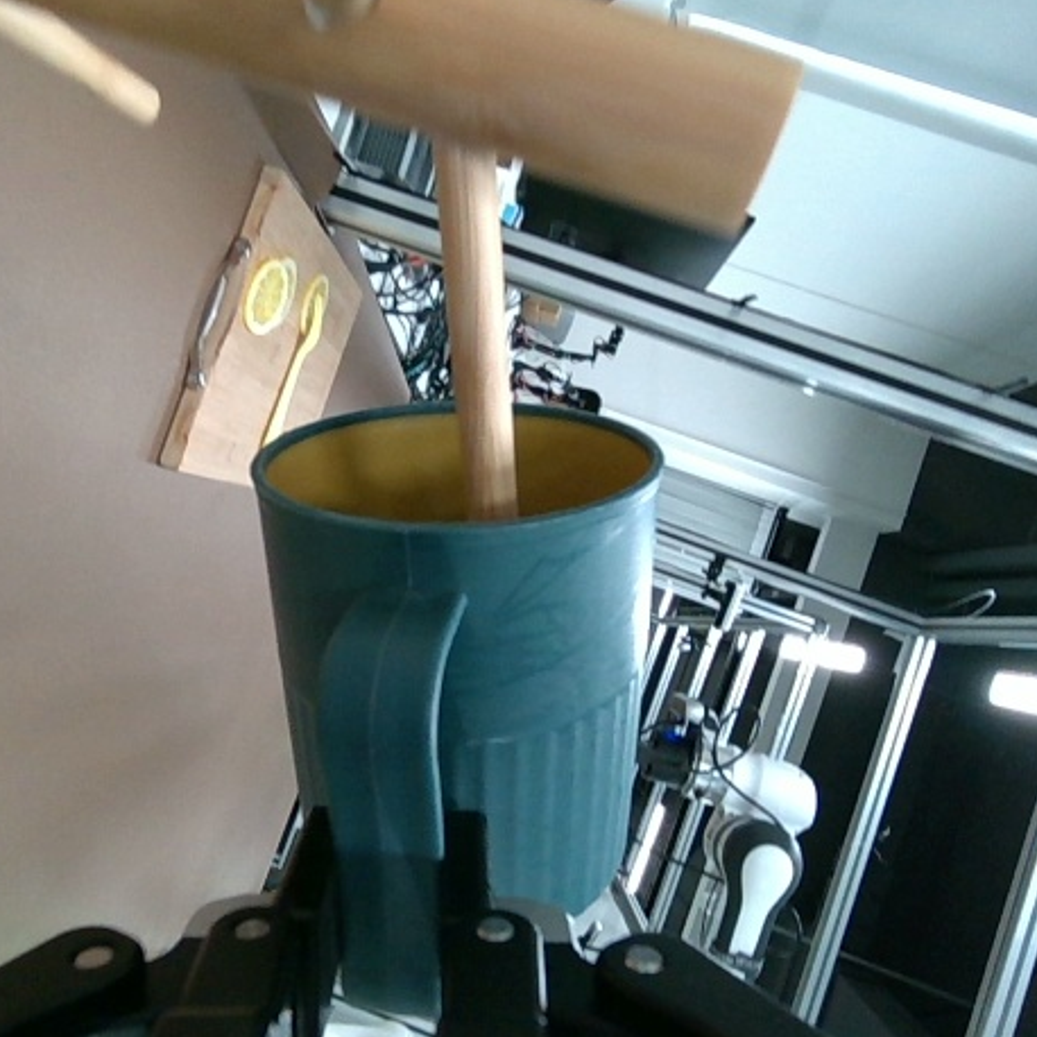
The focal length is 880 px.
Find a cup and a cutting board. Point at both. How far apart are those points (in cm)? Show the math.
Cup: at (465, 657), depth ≈ 14.1 cm
Cutting board: at (218, 424), depth ≈ 69.4 cm
Difference in the image plane ≈ 21.1 cm
Depth difference = 69.4 - 14.1 = 55.3 cm
Straight-line distance = sqrt(difference in the image plane^2 + depth difference^2) = sqrt(21.1^2 + 55.3^2) = 59.2 cm
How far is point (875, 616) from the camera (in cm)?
173.4
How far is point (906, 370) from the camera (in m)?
0.728
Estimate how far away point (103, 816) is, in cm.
80.0
